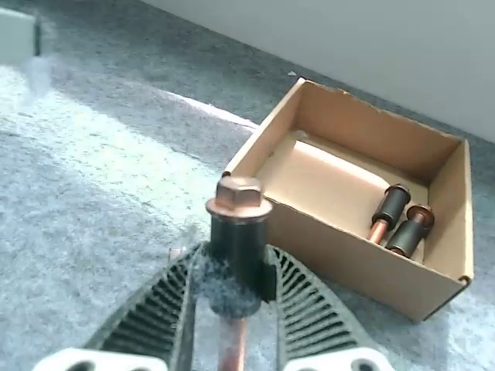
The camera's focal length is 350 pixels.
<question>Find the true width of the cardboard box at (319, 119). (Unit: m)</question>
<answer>It's about 0.150 m across.</answer>
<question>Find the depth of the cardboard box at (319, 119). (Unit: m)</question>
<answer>Depth: 0.331 m.</answer>
